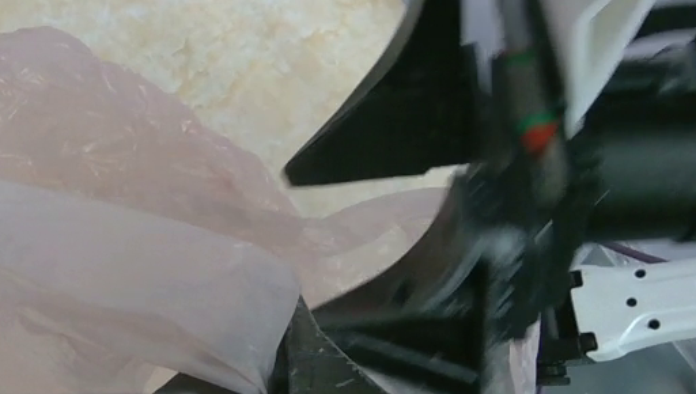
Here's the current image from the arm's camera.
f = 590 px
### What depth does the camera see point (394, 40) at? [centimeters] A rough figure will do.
It's roughly 21 cm from the lens.

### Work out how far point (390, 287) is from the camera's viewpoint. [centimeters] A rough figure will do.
Approximately 17 cm.

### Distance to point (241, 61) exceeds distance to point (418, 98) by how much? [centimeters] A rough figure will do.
About 34 cm further away.

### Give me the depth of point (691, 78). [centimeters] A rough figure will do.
It's roughly 17 cm from the lens.

